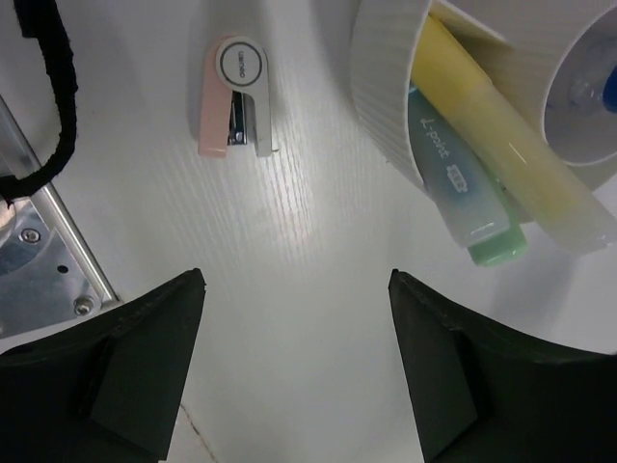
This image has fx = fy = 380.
From the camera, how far is point [531, 333] in metres? A rough figure will do. Answer: 0.43
From the camera, how far is point [415, 167] in metres? A rough figure will do. Answer: 0.16
From the camera, how far is point [603, 445] in metres? A rough figure will do. Answer: 0.05
From the camera, how far is point [324, 408] in metres? A rough figure will do. Answer: 0.39
From the camera, how far is point [174, 342] in metres? A rough figure will do. Answer: 0.12
